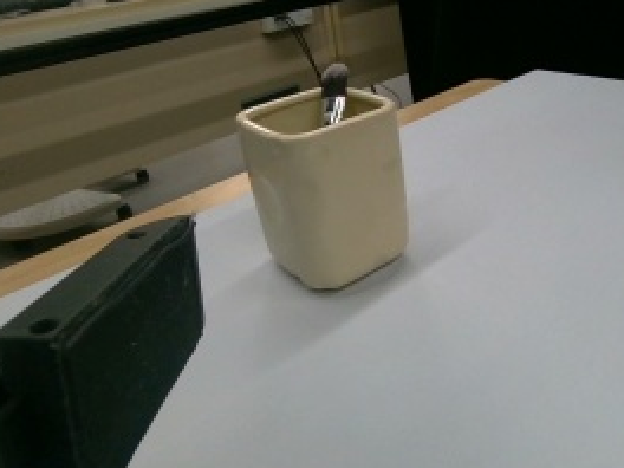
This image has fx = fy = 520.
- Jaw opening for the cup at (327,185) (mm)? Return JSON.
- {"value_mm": 95}
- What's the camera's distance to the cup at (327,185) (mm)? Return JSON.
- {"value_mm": 290}
